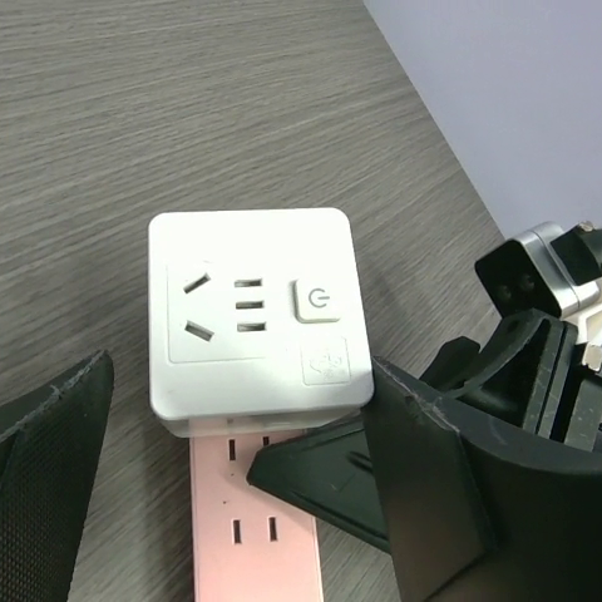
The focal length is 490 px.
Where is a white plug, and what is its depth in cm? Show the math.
Pixel: (258, 345)
Endpoints: (149, 325), (362, 317)
Size in the image = sqrt((362 - 149)^2 + (325 - 317)^2) = 213 px
Actual size: about 5.6 cm
Depth = focal length * actual size / size in the image = 490 * 5.6 / 213 = 12.9 cm
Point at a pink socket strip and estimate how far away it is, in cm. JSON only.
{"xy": [256, 548], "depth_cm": 17.3}
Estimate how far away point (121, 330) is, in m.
0.203
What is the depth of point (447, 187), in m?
0.373
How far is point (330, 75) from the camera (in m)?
0.338
